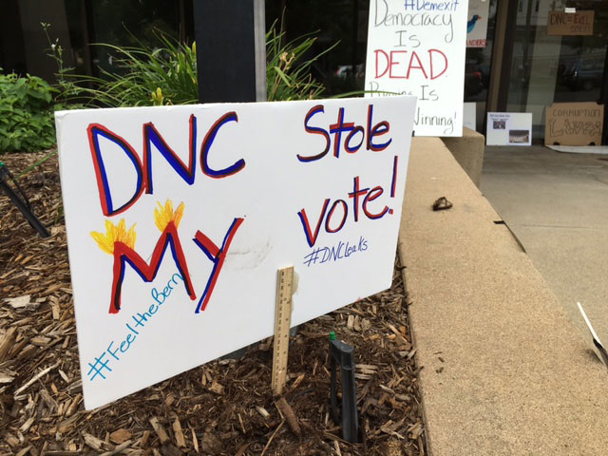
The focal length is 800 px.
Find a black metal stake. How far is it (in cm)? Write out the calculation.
Pixel: (348, 389)
Endpoints: (334, 334), (351, 443)
Size in pixels = √((351 - 334)² + (443 - 334)²) = 110 px
True size ≈ 18.0 cm
Depth = focal length · true size / size in pixels = 800 · 18.0 / 110 = 130.9 cm
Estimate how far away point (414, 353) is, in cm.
159.0
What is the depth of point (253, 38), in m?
1.351
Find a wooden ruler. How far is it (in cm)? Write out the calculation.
Pixel: (282, 328)
Endpoints: (277, 394), (286, 268)
Size in pixels = √((286 - 277)² + (394 - 268)²) = 126 px
True size ≈ 21.8 cm
Depth = focal length · true size / size in pixels = 800 · 21.8 / 126 = 138.4 cm
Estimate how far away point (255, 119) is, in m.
1.220
